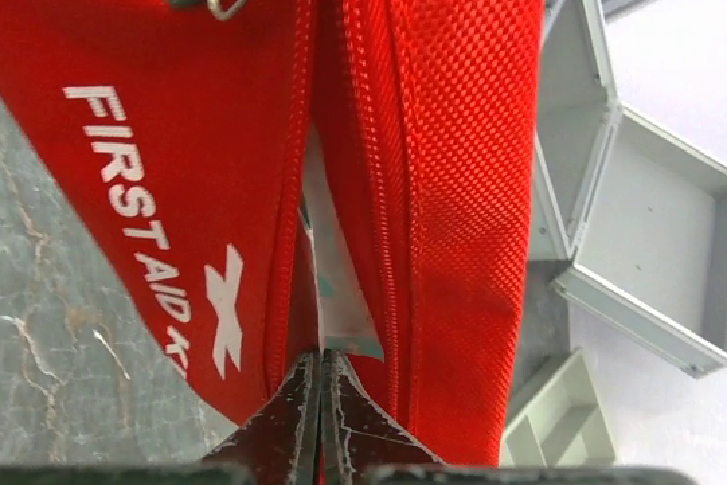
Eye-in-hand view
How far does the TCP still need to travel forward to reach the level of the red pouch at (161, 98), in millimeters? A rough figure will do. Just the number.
23
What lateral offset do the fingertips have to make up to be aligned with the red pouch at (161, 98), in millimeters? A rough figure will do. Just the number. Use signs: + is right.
-32
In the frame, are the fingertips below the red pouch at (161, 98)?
yes
